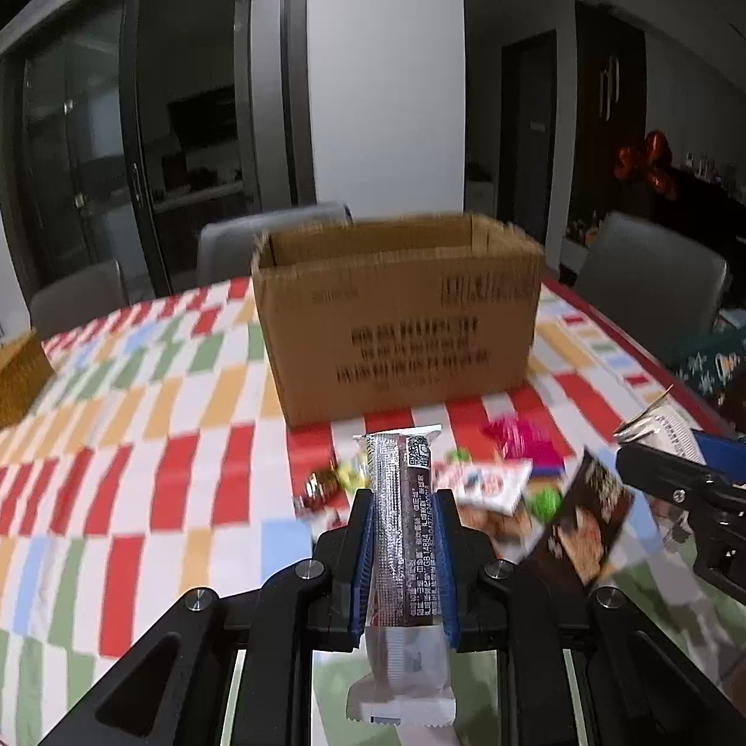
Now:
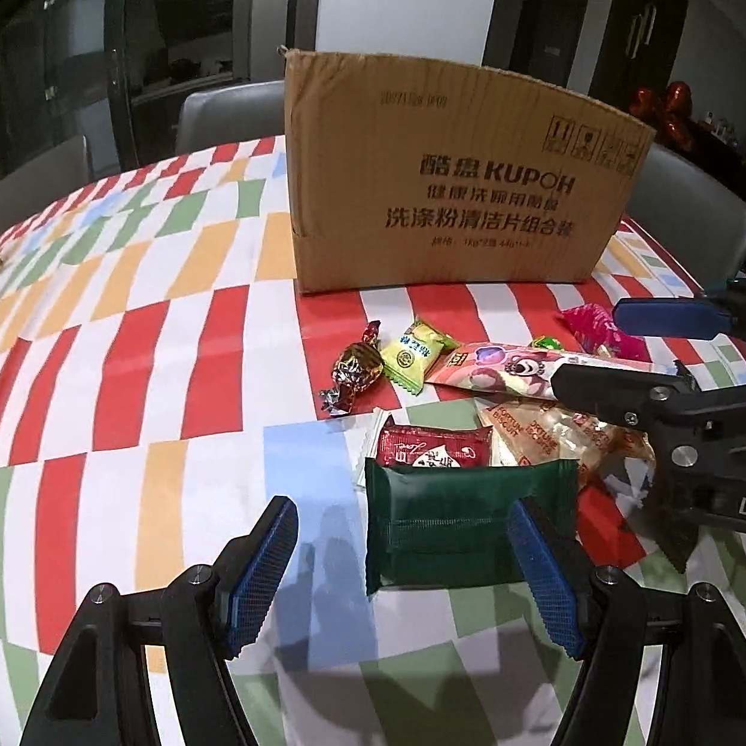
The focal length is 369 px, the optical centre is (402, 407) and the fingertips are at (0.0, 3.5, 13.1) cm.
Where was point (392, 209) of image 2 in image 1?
[339, 370]
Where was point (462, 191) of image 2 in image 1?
[387, 349]
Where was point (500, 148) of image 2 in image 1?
[407, 311]
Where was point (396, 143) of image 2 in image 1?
[330, 326]
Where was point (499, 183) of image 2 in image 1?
[413, 337]
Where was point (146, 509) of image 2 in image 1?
[186, 574]
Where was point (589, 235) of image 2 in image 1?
[505, 355]
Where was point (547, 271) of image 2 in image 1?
[478, 387]
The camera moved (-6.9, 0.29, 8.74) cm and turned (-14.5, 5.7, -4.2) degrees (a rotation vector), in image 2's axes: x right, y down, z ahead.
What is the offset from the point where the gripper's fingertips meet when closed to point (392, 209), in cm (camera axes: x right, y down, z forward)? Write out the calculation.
In image 1: (339, 370)
Lens distortion: large, but it mostly cancels out here
Corrected for the turn = (339, 370) rotated by (14.5, -5.7, 4.2) degrees = (302, 262)
Disparity in x = 302 - 392 = -90 px
Pixels from centre = 302 - 402 = -100 px
Depth = (focal length × move right - pixels from centre × move ahead) / disparity = (369 × (-6.9) - (-100) × 8.74) / (-90) = (-2546.1 - (-874)) / (-90) = -1672.1 / (-90) = 18.6 cm
Right of the camera ≈ -0.6 cm
Down from the camera ≈ -11.1 cm
Offset = (right, down, depth) - fingertips = (-0.6, -11.1, 18.6) - (0.0, 3.5, 13.1) = (-0.6, -14.6, 5.5) cm
Between the fingers? no
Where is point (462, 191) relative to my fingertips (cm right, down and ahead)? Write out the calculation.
In image 1: (387, 349)
Lens distortion: too large to triangulate
Estimated depth ≈ 18.3 cm
Right of the camera ≈ 3.4 cm
Down from the camera ≈ -12.3 cm
Offset = (right, down, depth) - fingertips = (3.4, -12.3, 18.3) - (0.0, 3.5, 13.1) = (3.4, -15.8, 5.2) cm
Between the fingers? no
